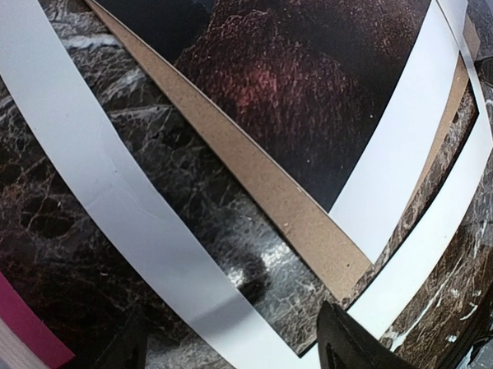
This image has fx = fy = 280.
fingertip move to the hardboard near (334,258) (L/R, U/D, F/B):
right by 4.8 cm; up by 0.2 cm; forward by 3.2 cm
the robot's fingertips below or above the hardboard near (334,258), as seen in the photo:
below
